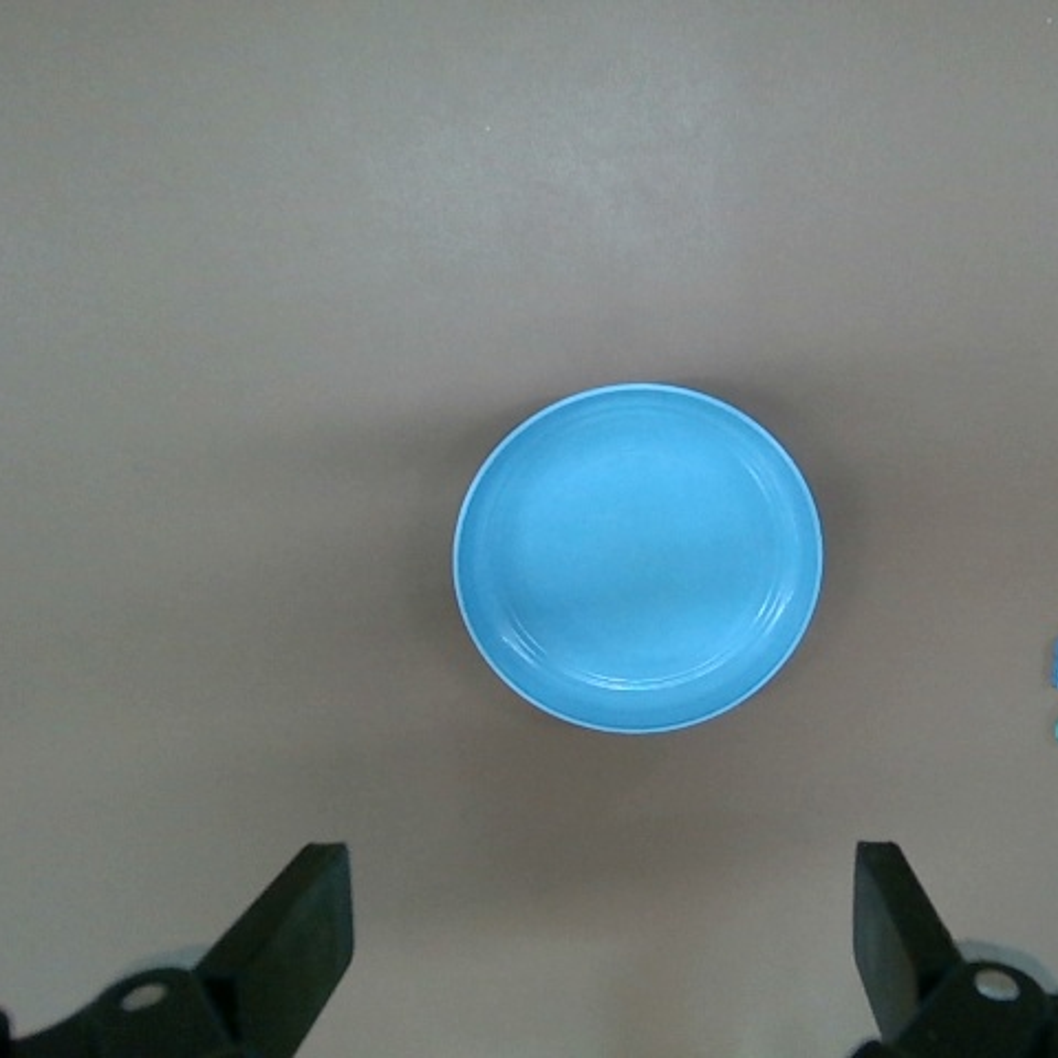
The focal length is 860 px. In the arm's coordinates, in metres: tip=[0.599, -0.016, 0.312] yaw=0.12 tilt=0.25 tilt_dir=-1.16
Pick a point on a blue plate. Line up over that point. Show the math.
Blue plate: at (640, 549)
Where the gripper would land: (596, 470)
Gap right in the picture ≈ 0.023 m
Gap up in the picture ≈ -0.046 m
Picture right, in the arm's axes = (cos(yaw), sin(yaw)) = (cos(0.12), sin(0.12)) = (0.993, 0.120)
Picture up, in the arm's axes = (-sin(yaw), cos(yaw)) = (-0.120, 0.993)
Move = gap right * picture right + gap up * picture up = 0.023 * (0.993, 0.120) + (-0.046) * (-0.120, 0.993) = (0.028, -0.043) m
Target = tip + move = (0.599, -0.016) + (0.028, -0.043) = (0.627, -0.059) m
Distance to move = sqrt(0.028^2 + (-0.043)^2) = 0.051 m
Lined up to begin with (within 0.02 m)? 0.051 >= 0.02, so no
